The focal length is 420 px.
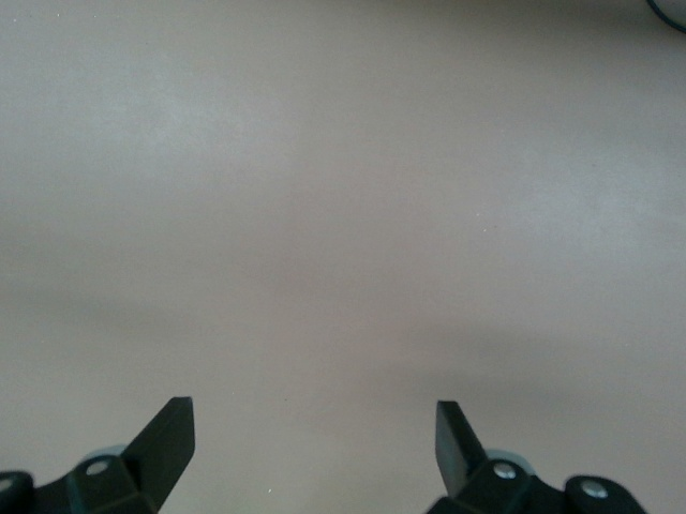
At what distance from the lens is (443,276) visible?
560 millimetres

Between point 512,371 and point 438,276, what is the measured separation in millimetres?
172

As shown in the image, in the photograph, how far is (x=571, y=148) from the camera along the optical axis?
1.762 feet

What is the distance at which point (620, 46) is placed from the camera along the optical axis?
20.47 inches

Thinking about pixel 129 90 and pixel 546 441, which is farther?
pixel 546 441

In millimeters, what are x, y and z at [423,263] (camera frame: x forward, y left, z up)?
(558, -105, -7)

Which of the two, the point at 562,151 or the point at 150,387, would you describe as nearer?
the point at 562,151

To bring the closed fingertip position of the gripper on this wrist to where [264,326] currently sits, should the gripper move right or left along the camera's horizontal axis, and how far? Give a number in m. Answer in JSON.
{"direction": "left", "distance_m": 0.101}

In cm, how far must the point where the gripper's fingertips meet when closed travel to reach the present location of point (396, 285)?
40.7

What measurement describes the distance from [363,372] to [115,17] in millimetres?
561

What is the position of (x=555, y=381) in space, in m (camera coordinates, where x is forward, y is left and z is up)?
(0.579, -0.296, -0.173)

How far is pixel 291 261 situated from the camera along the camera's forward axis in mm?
557

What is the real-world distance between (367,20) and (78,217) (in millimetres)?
455

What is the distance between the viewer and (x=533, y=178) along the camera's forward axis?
54.2cm

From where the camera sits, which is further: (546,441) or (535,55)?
(546,441)

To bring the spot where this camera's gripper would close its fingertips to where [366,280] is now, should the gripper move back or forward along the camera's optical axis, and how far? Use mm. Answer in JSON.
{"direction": "forward", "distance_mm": 397}

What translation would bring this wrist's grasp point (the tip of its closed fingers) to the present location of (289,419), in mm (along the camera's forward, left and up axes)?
(424, 68, -169)

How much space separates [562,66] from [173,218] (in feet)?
1.773

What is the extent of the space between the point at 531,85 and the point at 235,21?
1.256 feet

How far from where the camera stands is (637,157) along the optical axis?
1.768 ft

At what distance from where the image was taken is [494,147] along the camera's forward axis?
0.537 metres

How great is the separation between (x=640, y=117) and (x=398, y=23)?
0.336m

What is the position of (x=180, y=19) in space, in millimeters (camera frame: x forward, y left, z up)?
(514, 207, 300)

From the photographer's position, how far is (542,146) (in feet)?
1.760

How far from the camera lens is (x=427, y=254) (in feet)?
1.824
